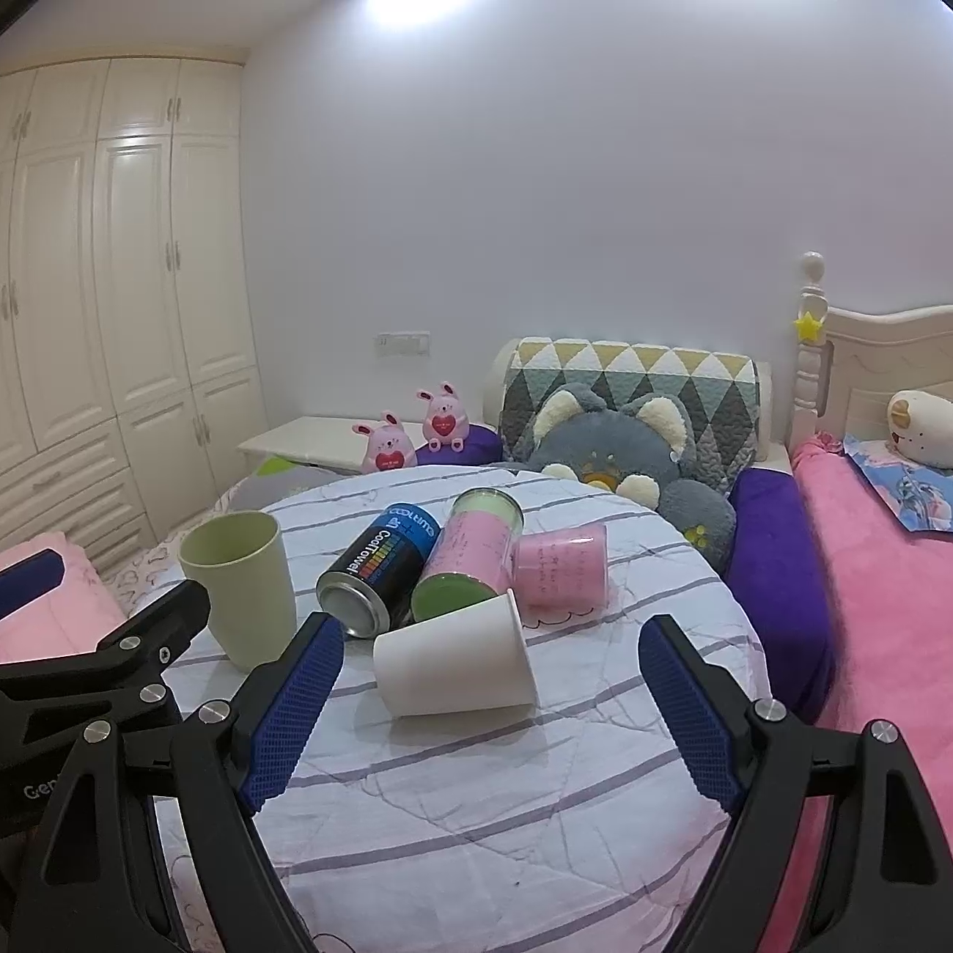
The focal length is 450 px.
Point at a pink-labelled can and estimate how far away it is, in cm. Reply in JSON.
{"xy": [560, 570], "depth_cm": 32.1}
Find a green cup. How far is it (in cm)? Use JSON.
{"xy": [230, 567], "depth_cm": 24.3}
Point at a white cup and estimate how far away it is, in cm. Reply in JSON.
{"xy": [462, 660], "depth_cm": 23.2}
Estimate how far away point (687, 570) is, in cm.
37.1
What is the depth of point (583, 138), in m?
0.938
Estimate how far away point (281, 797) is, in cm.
19.6
